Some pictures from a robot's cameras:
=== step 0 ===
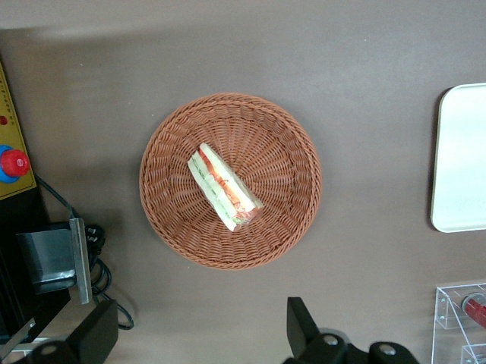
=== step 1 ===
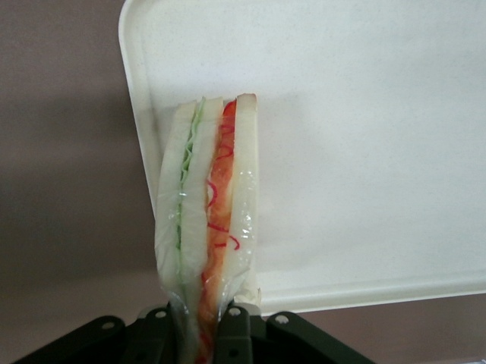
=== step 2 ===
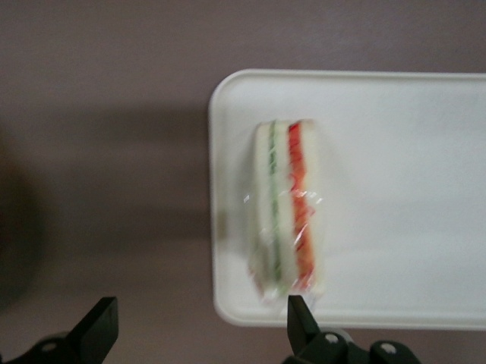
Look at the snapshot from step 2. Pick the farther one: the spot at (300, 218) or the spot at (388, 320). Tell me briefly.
Farther: the spot at (388, 320)
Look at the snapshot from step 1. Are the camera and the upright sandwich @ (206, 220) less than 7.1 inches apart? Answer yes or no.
Yes
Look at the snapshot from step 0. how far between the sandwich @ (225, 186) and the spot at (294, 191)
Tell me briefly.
Approximately 5.7 inches.
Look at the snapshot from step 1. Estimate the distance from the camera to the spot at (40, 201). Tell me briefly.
9.0 inches, roughly.
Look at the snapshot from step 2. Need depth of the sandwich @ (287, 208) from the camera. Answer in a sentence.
The sandwich @ (287, 208) sits about 8.6 inches away.
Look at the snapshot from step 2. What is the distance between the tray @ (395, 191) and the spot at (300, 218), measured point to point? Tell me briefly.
Looks like 5.0 inches.
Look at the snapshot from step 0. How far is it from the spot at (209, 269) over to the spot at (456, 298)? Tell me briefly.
Straight line: 19.9 inches.
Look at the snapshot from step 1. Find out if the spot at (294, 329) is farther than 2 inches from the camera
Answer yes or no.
Yes
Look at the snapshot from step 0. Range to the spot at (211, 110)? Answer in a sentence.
Its depth is about 18.0 inches.
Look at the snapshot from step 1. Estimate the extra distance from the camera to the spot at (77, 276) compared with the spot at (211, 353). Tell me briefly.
Roughly 5.4 inches.
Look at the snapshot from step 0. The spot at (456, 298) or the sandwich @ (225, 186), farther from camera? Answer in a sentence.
The more distant is the spot at (456, 298).
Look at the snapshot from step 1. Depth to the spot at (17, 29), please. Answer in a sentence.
I'd estimate 7.3 inches.
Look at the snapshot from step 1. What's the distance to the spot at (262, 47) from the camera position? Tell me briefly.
Around 7.7 inches.
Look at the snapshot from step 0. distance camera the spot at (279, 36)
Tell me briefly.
Approximately 18.5 inches.
